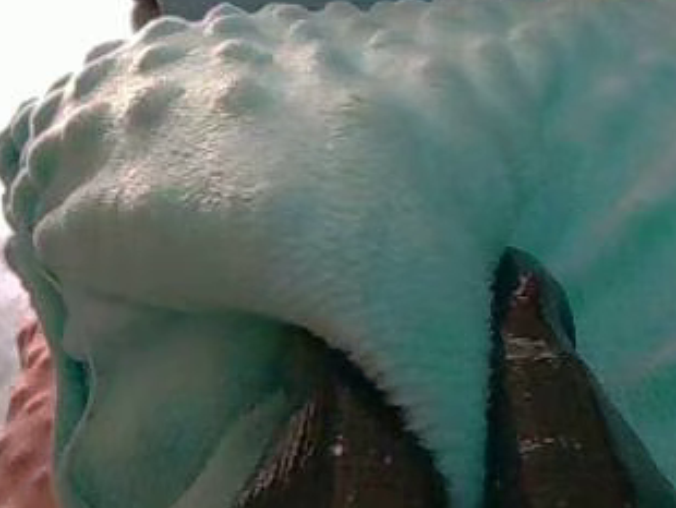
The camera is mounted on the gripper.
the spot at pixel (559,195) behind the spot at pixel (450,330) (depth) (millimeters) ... 48
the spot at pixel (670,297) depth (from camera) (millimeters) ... 109
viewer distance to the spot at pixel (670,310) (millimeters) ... 108
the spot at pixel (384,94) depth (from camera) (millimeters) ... 110
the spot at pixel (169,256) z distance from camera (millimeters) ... 90
